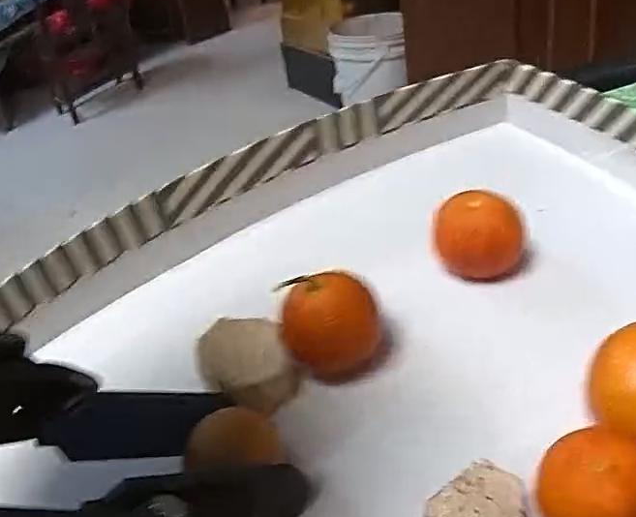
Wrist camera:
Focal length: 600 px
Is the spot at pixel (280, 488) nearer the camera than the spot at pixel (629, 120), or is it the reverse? The spot at pixel (280, 488).
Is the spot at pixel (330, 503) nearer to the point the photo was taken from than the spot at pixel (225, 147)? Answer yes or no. Yes.
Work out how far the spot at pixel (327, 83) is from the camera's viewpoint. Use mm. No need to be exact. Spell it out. Two thousand one hundred eighty-one millimetres.
